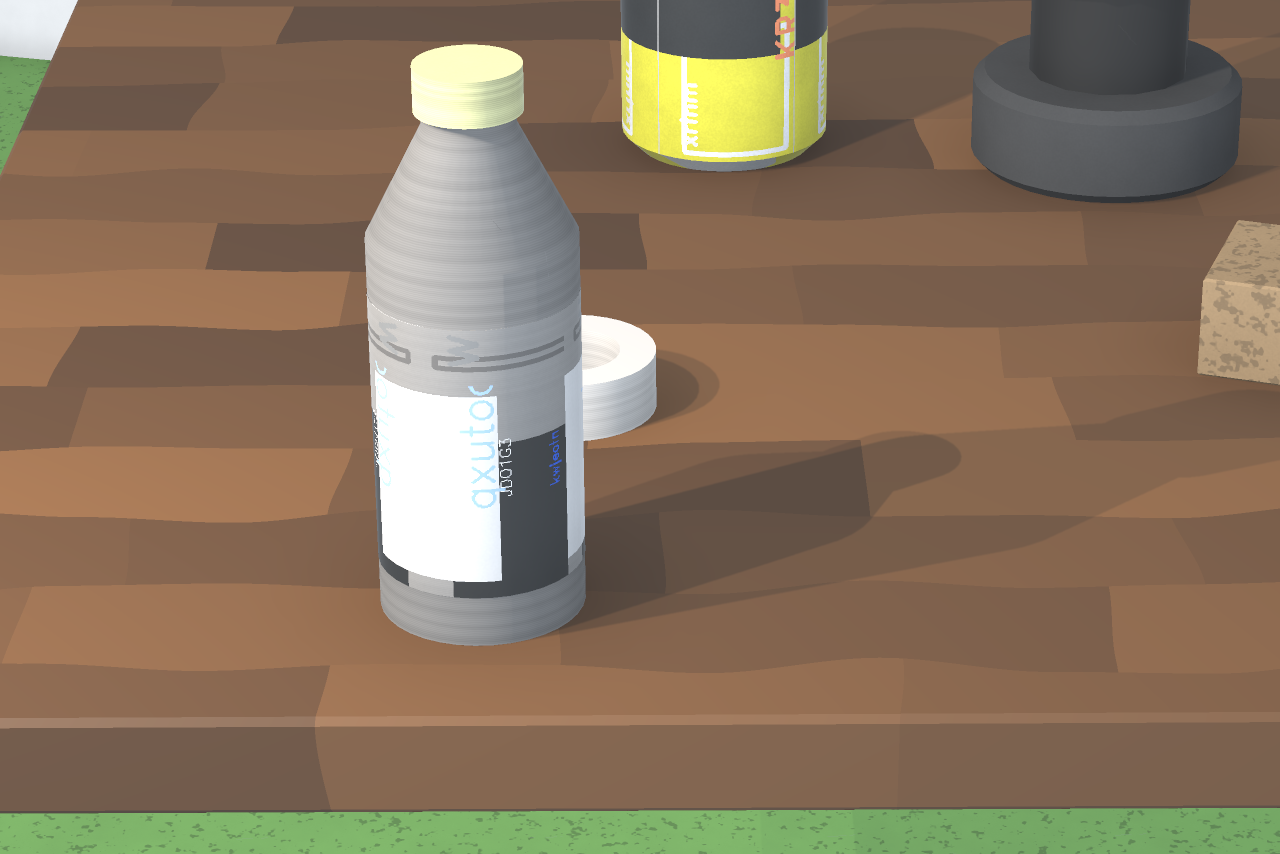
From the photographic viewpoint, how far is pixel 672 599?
1.040 meters

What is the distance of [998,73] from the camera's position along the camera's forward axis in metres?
1.329

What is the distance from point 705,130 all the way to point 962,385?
20.0 centimetres

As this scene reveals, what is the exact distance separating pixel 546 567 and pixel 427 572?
0.108ft

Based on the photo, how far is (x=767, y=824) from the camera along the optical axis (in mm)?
2502

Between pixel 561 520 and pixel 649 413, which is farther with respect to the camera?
pixel 649 413

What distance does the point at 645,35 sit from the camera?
1324 millimetres

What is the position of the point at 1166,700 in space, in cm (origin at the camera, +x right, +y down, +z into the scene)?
(14.2, 7.4, 98.6)

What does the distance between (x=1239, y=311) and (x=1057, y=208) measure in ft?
0.508

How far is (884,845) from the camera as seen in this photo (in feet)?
8.125

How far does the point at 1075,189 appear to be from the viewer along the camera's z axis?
4.278ft

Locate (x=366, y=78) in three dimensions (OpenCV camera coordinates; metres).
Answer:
(-0.107, -0.137, 1.431)

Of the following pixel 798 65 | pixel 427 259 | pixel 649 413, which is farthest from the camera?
pixel 798 65

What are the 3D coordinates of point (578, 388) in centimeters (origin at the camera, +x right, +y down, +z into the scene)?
(-1.7, -1.1, 100.7)

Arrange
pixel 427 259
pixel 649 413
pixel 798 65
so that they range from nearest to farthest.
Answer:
pixel 427 259, pixel 649 413, pixel 798 65

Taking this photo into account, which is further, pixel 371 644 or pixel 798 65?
pixel 798 65

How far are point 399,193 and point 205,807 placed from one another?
0.175 meters

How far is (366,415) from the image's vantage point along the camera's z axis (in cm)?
115.3

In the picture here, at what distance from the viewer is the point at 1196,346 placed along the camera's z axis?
119.5 cm

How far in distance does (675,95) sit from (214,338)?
0.213m

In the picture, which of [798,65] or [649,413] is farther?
[798,65]

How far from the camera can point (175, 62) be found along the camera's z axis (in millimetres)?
1450

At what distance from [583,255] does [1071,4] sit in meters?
0.198
